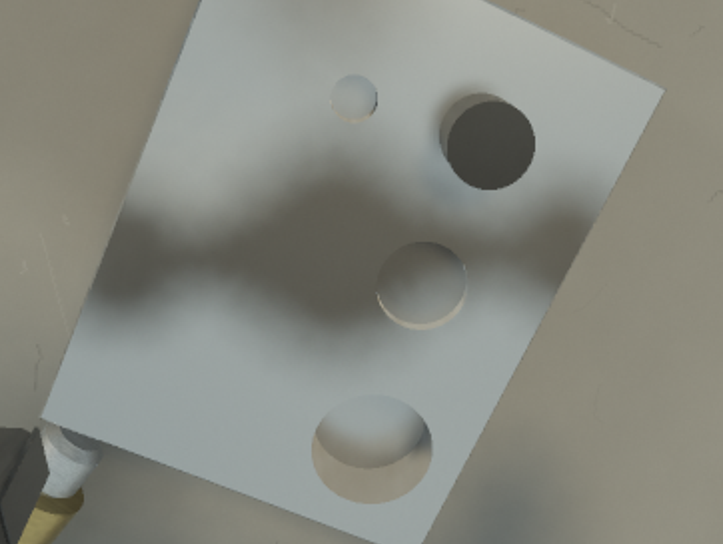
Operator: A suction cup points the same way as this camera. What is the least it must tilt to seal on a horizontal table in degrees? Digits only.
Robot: 17
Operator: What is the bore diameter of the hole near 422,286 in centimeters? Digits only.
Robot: 2
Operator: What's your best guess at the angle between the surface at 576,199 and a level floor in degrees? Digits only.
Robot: 0
